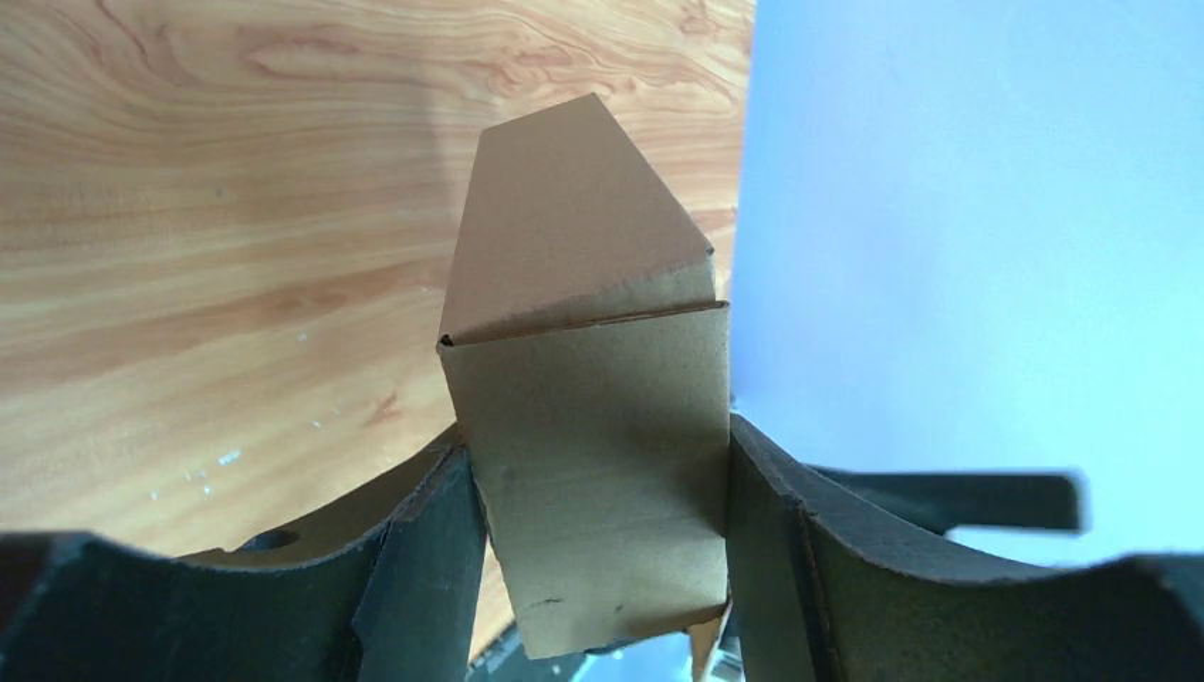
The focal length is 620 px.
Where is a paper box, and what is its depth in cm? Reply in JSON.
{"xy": [582, 334], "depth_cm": 10.3}
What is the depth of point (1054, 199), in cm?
59.8
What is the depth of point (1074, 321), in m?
0.618
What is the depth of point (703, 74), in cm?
54.7
